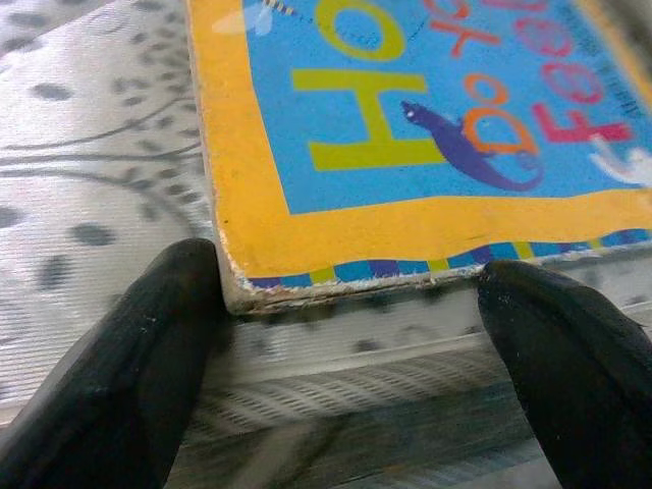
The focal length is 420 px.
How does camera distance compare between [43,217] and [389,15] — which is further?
[389,15]

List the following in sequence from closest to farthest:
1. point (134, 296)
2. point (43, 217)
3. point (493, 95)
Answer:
point (134, 296) → point (43, 217) → point (493, 95)

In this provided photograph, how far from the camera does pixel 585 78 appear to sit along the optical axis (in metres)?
0.15

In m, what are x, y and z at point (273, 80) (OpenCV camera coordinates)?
(-0.015, -0.044, 0.111)

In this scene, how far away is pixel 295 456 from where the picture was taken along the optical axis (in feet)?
0.30

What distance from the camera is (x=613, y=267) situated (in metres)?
0.12

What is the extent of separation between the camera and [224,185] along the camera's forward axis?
0.10m

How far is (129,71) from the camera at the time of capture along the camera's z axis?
0.368 feet

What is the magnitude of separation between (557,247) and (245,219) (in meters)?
0.08

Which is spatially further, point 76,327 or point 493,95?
point 493,95

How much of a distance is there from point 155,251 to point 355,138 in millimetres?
57

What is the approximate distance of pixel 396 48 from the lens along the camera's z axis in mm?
130

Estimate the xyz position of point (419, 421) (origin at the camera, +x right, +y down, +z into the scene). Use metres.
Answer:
(0.022, 0.043, 0.101)

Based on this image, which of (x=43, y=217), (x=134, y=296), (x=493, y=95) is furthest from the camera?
(x=493, y=95)

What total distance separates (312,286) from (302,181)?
1.03 inches

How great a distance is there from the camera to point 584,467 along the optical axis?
0.216 feet

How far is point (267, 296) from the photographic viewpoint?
0.09 metres

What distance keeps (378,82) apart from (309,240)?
0.191ft

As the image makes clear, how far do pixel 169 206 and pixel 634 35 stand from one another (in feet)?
0.65

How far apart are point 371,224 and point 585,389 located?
53mm

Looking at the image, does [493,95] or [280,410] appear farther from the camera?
[493,95]

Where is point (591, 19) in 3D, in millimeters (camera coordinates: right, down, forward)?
(109, -93, 171)

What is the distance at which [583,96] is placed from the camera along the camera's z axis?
0.483 feet
